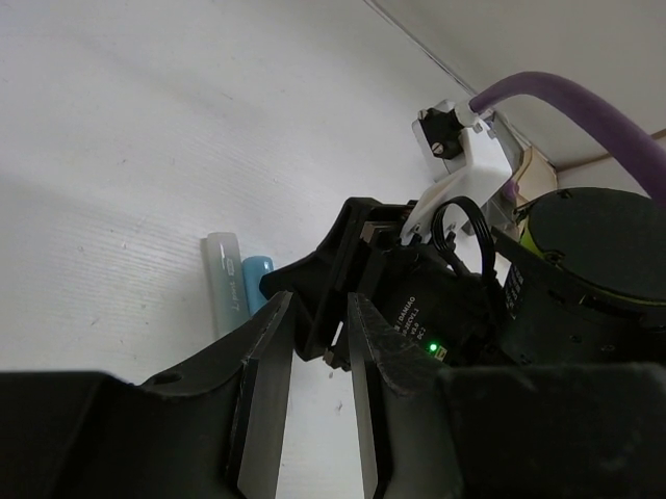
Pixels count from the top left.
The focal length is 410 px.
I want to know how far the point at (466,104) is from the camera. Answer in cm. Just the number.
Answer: 19.1
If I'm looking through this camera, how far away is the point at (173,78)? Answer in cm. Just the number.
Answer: 31.8
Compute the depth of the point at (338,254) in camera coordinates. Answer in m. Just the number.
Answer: 0.213
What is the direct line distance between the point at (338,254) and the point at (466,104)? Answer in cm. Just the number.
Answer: 9.5
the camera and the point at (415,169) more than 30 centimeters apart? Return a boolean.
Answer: true
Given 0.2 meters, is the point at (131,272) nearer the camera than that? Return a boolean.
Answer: false
